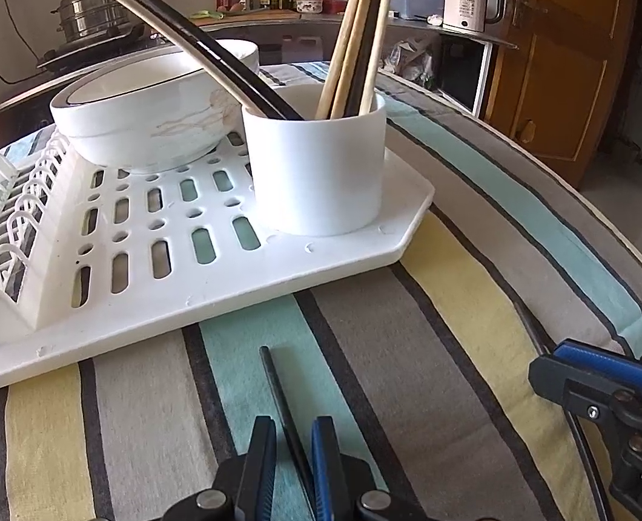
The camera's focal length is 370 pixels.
As far as I can tell, the white cup @ (320, 170) is 16 centimeters from the camera.
Of the pair the white bowl @ (145, 115) and the white drying rack @ (157, 297), the one farther out is the white bowl.
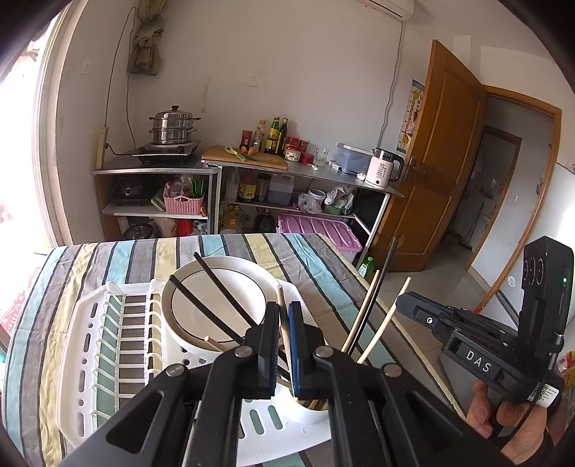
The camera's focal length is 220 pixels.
As far as I can tell, the white utensil cup @ (306, 411) is 17 centimeters from the camera.
Of the pair the striped tablecloth @ (107, 259) and the surface at (320, 87), the one farther out is the surface at (320, 87).
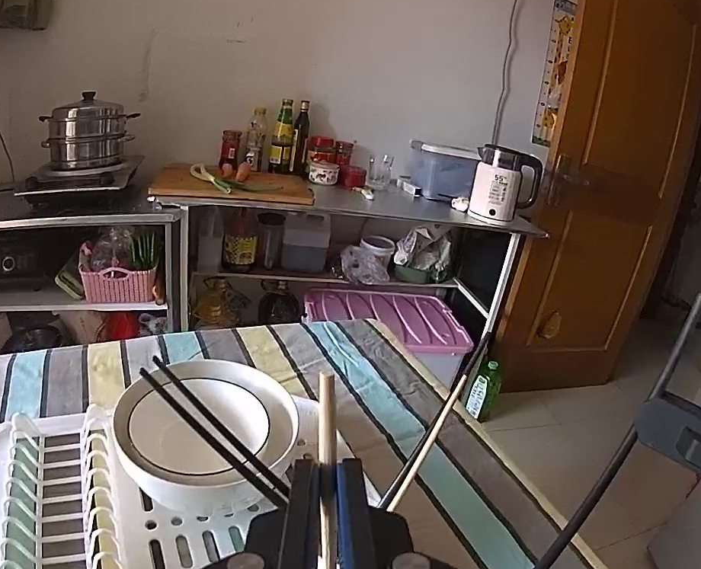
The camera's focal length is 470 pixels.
As far as I can tell, the kitchen counter @ (336, 200) is 134 centimeters from the camera.
Of the pair the surface at (543, 551) and the surface at (116, 119), the one farther out is the surface at (116, 119).
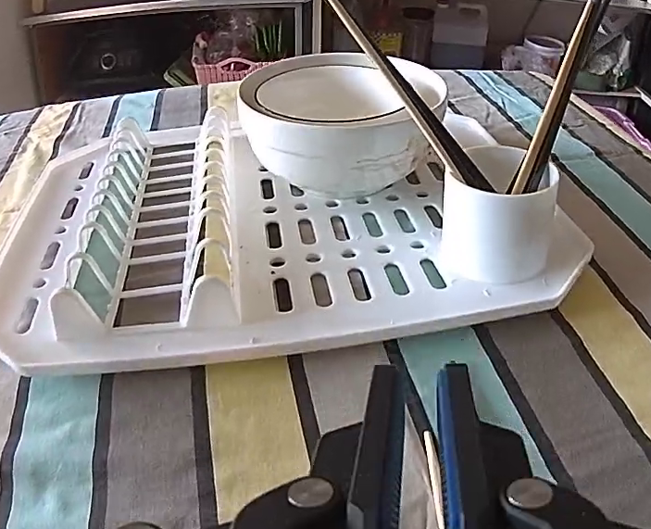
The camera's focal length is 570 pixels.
As far as I can tell, the white cup @ (500, 218) is 30 centimeters from the camera.
Of the pair the white bowl @ (341, 134) and the surface at (58, 90), the one farther out is the surface at (58, 90).
